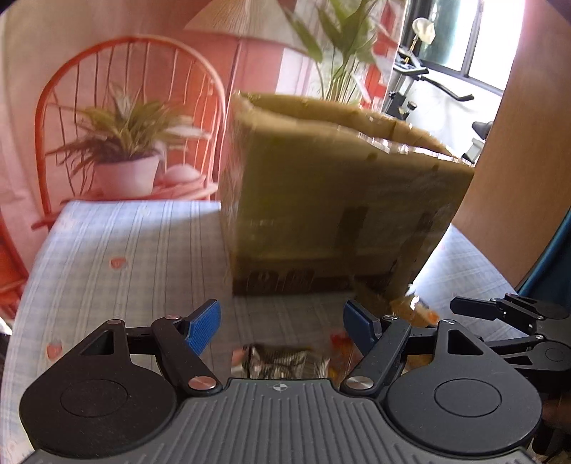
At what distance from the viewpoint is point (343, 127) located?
40.2 centimetres

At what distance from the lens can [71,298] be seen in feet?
0.862

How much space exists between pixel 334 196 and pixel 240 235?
0.327 ft

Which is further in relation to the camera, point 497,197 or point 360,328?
point 497,197

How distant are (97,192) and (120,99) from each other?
7.90 inches

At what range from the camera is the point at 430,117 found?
4.246 ft

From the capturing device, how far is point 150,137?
451mm

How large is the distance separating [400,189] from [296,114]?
0.213 meters

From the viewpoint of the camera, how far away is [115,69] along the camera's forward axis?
324 millimetres

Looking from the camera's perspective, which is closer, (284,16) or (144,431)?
(144,431)

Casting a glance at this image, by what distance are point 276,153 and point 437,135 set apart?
1.513 meters

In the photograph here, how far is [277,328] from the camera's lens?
30.6cm

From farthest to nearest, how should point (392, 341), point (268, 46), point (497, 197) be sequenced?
point (497, 197) → point (268, 46) → point (392, 341)

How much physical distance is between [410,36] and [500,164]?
1.562 m

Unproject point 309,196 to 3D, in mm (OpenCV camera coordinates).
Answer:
(26, -43, 244)

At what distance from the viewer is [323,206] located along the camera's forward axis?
25.4 cm

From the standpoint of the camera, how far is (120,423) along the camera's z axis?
0.040 m

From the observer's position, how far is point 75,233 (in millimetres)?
350

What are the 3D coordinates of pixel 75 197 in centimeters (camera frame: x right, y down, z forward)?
(-43.2, -9.2, 43.1)

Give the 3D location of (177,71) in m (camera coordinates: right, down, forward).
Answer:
(-0.194, -0.318, 0.394)

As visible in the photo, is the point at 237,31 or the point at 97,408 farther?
the point at 237,31

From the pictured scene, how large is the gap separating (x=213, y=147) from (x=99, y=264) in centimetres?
35.3

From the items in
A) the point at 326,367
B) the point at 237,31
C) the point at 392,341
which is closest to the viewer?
the point at 392,341
